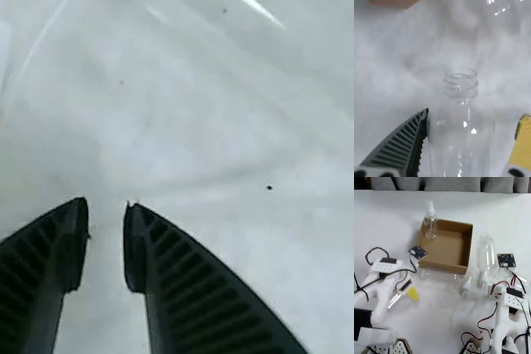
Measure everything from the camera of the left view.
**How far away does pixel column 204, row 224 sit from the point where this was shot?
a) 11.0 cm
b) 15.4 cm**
b)

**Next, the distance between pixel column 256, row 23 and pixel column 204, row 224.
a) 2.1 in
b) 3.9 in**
a)

